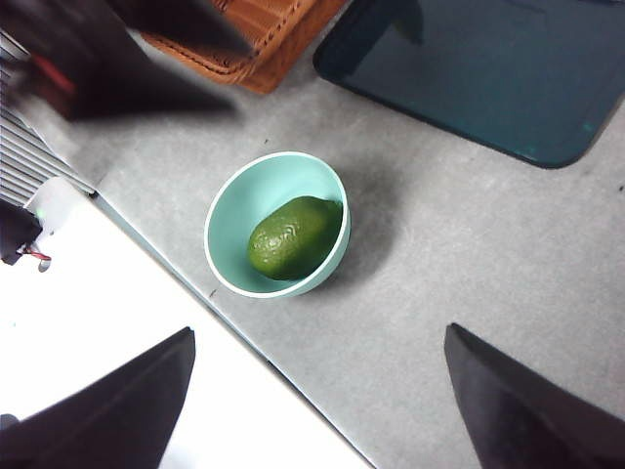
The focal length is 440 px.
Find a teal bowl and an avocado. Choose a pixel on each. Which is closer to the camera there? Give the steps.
Teal bowl: at (228, 211), depth: about 36.4 cm
Avocado: at (294, 237), depth: about 32.4 cm
Compare the depths: 32.4 < 36.4
Closer: avocado
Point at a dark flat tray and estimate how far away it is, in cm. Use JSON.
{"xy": [488, 69], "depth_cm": 37.1}
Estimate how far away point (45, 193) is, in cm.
53.3
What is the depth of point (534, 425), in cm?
8.0
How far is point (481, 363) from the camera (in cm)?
9.8
